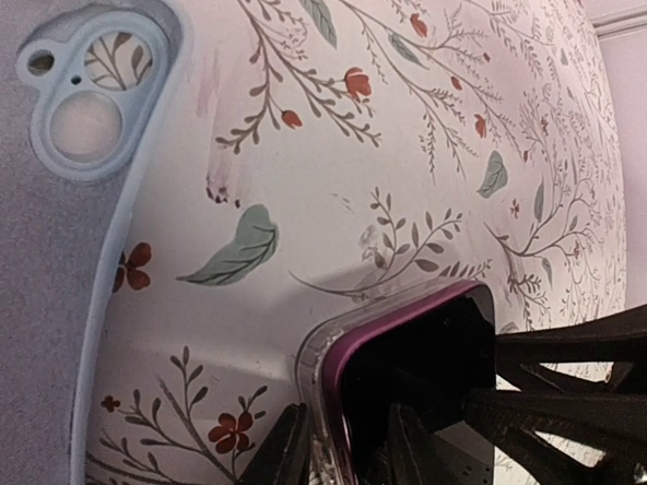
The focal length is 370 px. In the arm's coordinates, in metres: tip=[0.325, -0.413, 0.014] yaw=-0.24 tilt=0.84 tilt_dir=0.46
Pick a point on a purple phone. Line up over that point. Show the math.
Purple phone: at (355, 361)
Spot straight below the gripper: (347, 421)
Gap right in the image: about -0.002 m
Gap up in the image: about 0.020 m
Image right, in the arm's axes = (cos(yaw), sin(yaw)) = (cos(-0.24), sin(-0.24)) = (0.971, -0.238)
Image up, in the arm's axes = (-sin(yaw), cos(yaw)) = (0.238, 0.971)
Move = gap right * image right + gap up * image up = -0.002 * (0.971, -0.238) + 0.020 * (0.238, 0.971) = (0.003, 0.020) m
Goal = tip + move = (0.325, -0.413) + (0.003, 0.020) = (0.328, -0.393) m
Length of the move = sqrt(0.003^2 + 0.020^2) = 0.02022 m
Already lined up (within 0.02 m)? 0.02022 >= 0.02, so no
